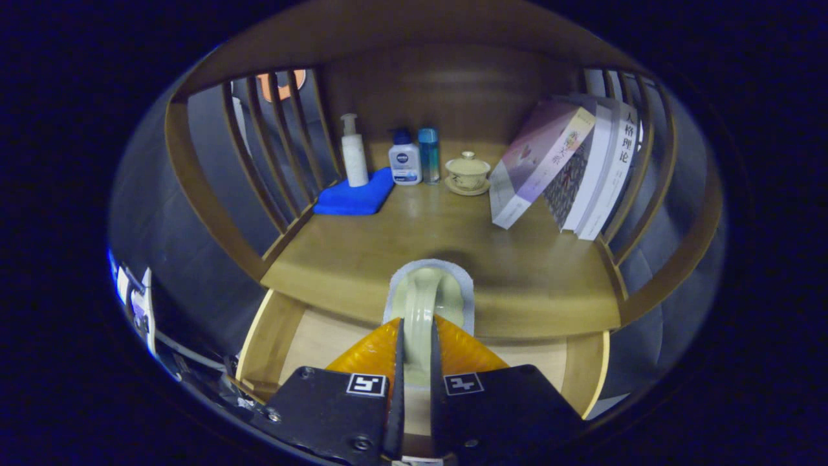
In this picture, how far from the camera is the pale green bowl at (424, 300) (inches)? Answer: about 5.1 in
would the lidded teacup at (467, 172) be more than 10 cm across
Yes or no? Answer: no
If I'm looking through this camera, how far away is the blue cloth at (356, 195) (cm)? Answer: about 36.3 cm
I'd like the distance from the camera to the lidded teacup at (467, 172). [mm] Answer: about 329 mm
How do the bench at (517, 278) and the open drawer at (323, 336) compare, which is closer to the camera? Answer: the bench
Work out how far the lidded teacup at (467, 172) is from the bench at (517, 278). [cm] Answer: about 21.1 cm
